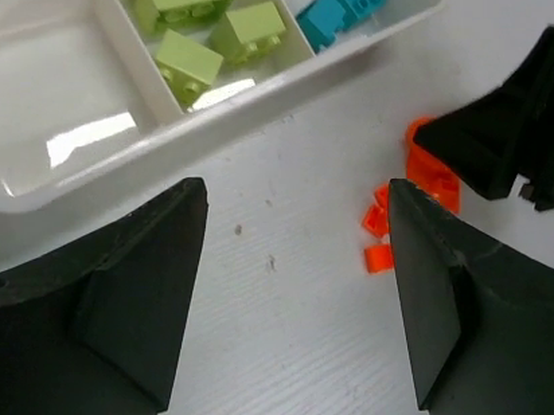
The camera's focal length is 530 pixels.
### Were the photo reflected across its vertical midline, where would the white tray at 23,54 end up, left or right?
right

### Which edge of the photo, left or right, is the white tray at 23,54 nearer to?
left

